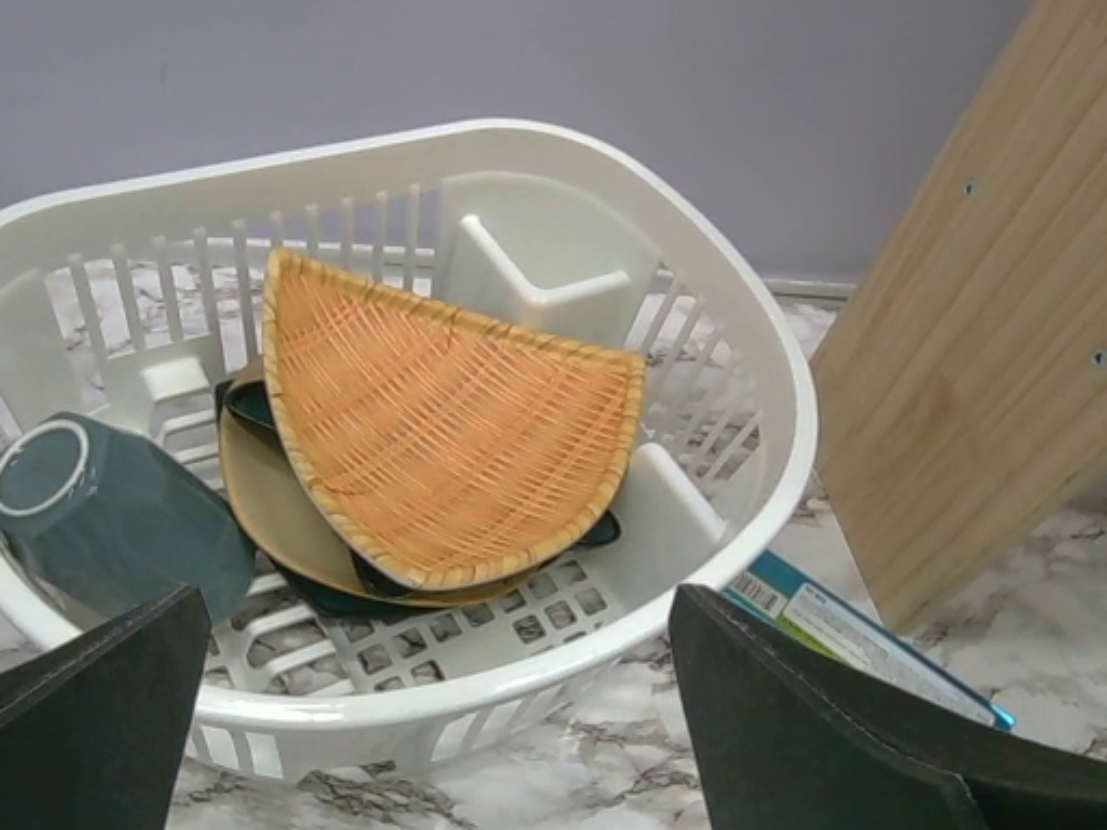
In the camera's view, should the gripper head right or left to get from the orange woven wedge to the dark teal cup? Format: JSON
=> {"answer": "left"}
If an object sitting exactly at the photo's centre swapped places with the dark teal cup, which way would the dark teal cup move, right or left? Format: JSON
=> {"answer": "right"}
